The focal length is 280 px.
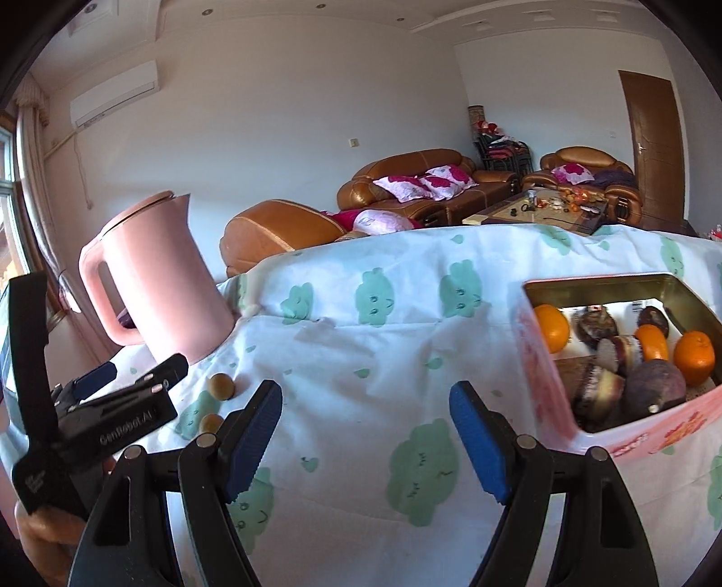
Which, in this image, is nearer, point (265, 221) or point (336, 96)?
point (265, 221)

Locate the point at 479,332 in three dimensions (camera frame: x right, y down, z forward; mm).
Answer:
(102, 19, 232)

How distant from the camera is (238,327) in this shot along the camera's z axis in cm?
34.4

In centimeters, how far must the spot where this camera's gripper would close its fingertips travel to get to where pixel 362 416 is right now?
7.2

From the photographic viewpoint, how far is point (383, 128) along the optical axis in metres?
2.61

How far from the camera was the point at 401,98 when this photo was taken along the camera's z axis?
2615mm

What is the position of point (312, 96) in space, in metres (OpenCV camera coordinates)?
(-0.492, -2.053, 2.043)

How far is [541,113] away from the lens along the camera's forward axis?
2.56 m

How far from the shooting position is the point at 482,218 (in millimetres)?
1493

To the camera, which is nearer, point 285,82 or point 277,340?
point 277,340

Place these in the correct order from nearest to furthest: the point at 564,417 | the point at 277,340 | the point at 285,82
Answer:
the point at 564,417
the point at 277,340
the point at 285,82

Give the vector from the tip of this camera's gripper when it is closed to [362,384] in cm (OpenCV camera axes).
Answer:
(-0.2, 2.2, 8.8)

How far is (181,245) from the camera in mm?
281

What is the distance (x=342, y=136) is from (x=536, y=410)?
2890mm

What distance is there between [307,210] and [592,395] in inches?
49.94

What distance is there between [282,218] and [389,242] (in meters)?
1.00

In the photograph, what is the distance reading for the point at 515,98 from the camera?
2721 mm

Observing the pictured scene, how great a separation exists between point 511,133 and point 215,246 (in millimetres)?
4221

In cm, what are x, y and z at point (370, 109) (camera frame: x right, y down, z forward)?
(7.0, -220.1, 244.1)

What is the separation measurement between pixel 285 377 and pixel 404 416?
4.57 inches

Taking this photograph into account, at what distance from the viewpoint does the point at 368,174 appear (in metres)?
2.43

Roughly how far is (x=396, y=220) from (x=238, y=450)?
1.37m

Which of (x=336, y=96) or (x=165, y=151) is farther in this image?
(x=336, y=96)

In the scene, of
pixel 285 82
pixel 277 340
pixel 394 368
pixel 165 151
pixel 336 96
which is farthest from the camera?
pixel 336 96

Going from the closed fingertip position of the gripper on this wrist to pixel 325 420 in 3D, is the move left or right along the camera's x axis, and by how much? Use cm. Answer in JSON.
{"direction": "left", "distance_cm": 3.0}

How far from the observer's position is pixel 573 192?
4.915 feet

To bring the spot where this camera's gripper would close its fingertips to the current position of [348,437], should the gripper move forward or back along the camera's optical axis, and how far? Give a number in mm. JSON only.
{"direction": "forward", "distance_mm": 47}
